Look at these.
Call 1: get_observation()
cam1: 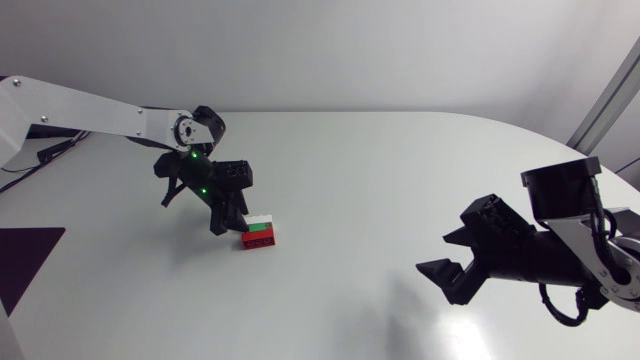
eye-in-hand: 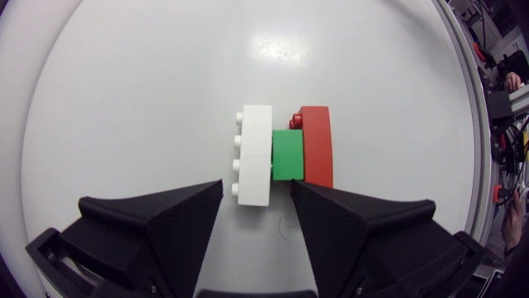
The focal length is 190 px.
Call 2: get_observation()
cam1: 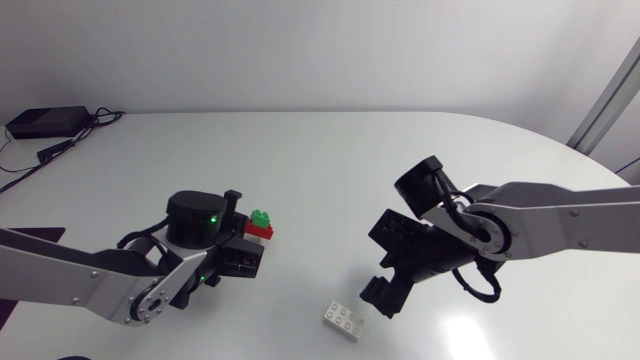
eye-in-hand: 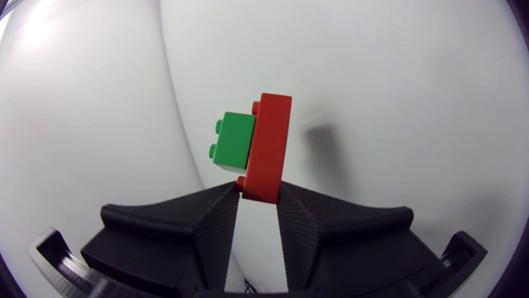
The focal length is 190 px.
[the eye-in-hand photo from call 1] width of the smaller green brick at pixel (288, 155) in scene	1.9 cm
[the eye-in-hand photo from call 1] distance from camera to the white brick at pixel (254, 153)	11.5 cm
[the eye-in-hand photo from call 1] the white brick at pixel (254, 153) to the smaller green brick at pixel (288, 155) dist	2.1 cm
